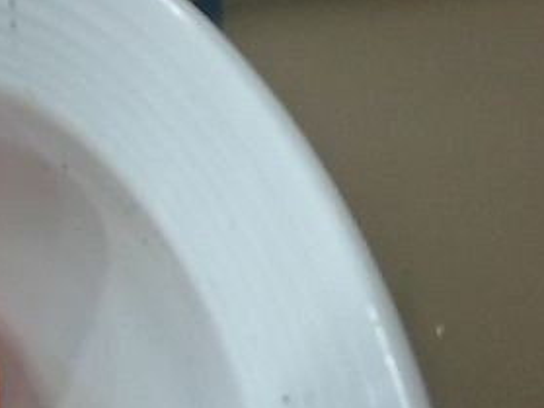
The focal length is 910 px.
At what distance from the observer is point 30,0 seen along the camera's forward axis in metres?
0.141

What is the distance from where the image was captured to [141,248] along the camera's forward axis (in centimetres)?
16.0

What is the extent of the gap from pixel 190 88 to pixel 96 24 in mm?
21

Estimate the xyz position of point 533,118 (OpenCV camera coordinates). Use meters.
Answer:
(0.059, -0.020, 0.211)

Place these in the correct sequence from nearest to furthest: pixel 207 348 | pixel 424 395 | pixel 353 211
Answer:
1. pixel 424 395
2. pixel 207 348
3. pixel 353 211

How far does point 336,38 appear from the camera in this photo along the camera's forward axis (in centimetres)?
23.7

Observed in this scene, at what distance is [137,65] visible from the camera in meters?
0.131

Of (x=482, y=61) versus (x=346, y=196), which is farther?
(x=346, y=196)

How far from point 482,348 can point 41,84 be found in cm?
13.1

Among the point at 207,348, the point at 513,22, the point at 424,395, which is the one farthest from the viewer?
the point at 513,22

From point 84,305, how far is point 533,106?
11.0cm

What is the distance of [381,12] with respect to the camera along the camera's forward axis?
22.9 cm

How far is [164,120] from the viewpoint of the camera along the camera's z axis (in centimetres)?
12.9

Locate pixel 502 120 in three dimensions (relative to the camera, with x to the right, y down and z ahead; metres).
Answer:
(0.053, -0.020, 0.215)

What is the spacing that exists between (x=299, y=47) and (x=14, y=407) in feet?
0.386

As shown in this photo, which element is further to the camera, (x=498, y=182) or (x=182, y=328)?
(x=498, y=182)

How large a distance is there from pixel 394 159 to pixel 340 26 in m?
0.037

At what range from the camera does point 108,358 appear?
17.5 centimetres

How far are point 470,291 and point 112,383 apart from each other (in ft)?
0.309

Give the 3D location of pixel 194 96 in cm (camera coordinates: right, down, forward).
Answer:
(-1.1, -1.5, 12.5)

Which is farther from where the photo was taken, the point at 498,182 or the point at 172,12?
the point at 498,182

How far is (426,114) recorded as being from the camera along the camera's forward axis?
0.740 feet

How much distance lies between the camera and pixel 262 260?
0.121 metres
